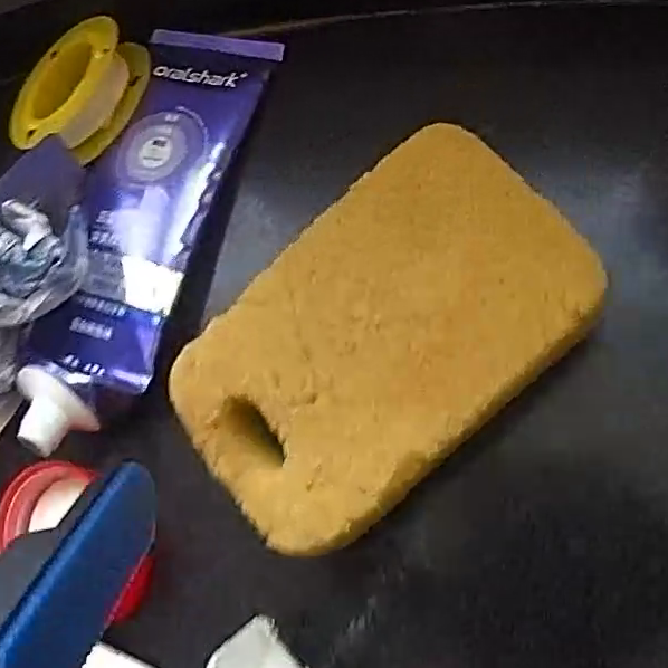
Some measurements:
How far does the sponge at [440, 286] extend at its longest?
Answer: 4.1 in
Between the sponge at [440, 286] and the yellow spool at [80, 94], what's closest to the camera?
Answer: the sponge
